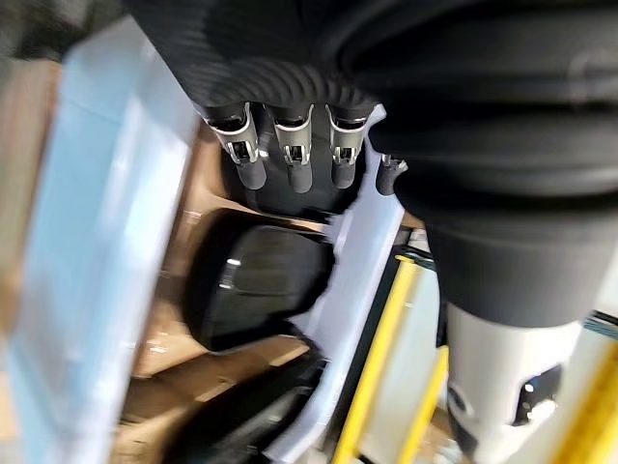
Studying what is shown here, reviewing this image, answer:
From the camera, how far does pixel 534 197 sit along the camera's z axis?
0.05m

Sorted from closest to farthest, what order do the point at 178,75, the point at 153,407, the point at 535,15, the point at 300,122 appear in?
the point at 535,15 < the point at 178,75 < the point at 300,122 < the point at 153,407

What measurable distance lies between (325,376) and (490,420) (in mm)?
466

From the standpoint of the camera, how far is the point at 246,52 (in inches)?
2.87

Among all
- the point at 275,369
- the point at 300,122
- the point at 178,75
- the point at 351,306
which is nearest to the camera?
the point at 178,75

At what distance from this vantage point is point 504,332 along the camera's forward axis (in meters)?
0.06

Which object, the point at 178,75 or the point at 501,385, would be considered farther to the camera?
the point at 178,75

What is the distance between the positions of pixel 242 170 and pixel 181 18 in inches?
3.80

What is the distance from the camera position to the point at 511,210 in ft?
0.16

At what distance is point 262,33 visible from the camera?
0.07m

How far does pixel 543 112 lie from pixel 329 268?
431 mm

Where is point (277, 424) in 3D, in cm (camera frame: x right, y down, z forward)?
(-4.9, 22.5, 38.9)

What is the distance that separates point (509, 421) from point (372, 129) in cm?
7.3

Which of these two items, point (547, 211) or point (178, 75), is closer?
point (547, 211)

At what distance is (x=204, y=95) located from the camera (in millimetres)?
95

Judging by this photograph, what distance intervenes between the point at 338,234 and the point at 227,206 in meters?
0.25

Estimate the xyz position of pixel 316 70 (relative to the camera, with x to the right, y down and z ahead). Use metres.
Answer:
(0.000, -0.045, 0.076)

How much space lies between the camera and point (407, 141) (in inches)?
2.29

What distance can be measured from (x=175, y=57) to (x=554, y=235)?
0.305ft

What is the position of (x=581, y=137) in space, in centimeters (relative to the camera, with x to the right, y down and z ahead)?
(3.8, -1.6, 4.3)

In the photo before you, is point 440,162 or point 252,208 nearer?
point 440,162

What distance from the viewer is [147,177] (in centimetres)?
18.1

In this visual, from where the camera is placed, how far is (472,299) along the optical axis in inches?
2.43
